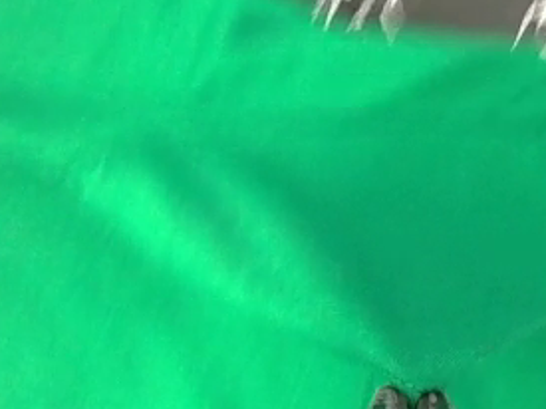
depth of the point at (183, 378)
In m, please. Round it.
0.30m
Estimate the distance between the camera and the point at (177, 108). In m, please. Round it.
0.30m
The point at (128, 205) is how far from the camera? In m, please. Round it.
0.30m
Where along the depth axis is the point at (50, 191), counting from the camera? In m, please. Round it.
0.31m
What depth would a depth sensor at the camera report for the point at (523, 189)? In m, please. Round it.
0.27m
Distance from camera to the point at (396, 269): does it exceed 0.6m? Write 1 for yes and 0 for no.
0
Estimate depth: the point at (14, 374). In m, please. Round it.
0.31m
